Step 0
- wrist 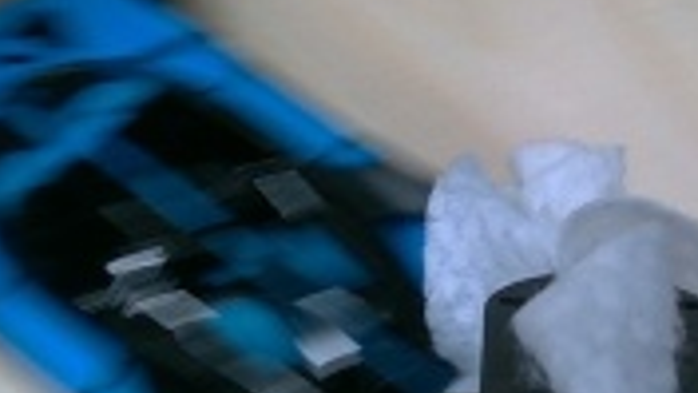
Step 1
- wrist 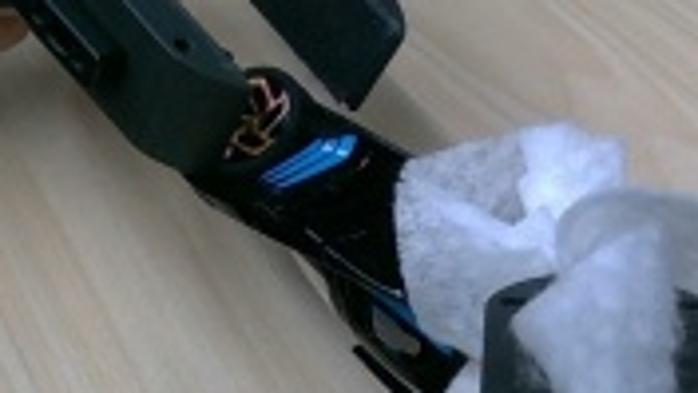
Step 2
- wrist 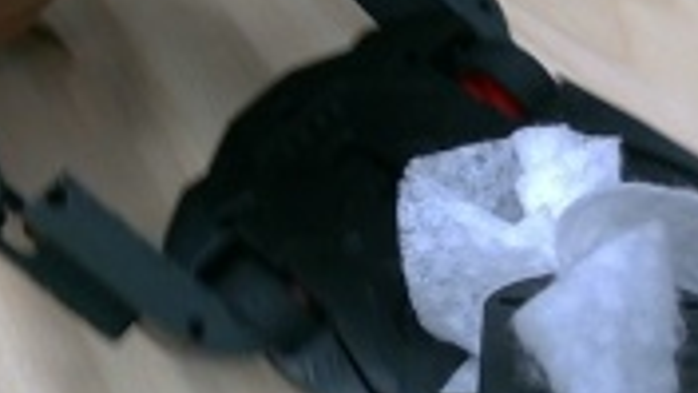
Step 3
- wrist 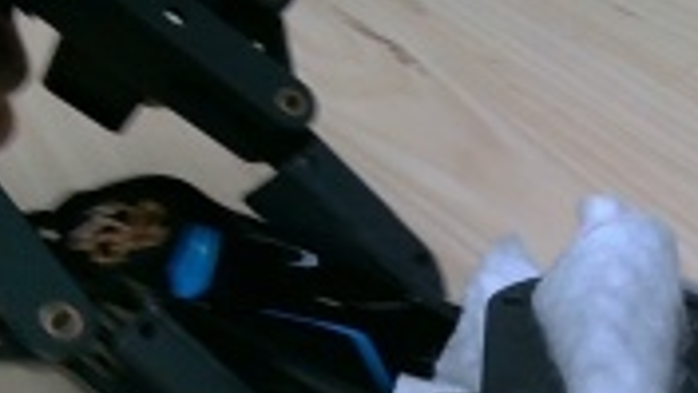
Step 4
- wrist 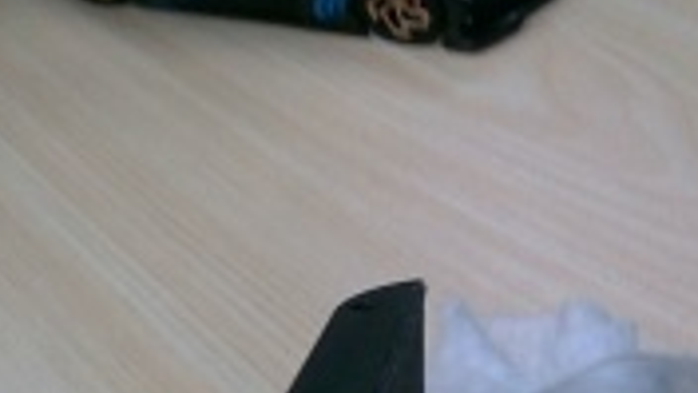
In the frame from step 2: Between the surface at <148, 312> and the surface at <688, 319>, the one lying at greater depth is the surface at <148, 312>.
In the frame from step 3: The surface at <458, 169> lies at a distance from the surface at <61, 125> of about 142 mm.
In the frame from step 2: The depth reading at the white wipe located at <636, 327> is 82 mm.
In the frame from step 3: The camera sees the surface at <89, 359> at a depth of 142 mm.
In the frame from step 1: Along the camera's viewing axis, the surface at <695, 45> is 252 mm out.
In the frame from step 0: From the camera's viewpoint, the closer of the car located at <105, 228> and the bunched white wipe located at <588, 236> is the bunched white wipe.
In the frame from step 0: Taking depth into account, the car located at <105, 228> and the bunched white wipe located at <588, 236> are 85 mm apart.
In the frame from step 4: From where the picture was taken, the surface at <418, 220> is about 180 mm away.
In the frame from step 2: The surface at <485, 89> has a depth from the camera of 155 mm.
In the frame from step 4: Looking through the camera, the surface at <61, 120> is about 226 mm away.
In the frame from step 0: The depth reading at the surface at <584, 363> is 81 mm.
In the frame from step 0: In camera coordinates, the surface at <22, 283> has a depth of 147 mm.
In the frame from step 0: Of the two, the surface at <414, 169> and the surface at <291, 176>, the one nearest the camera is the surface at <291, 176>.
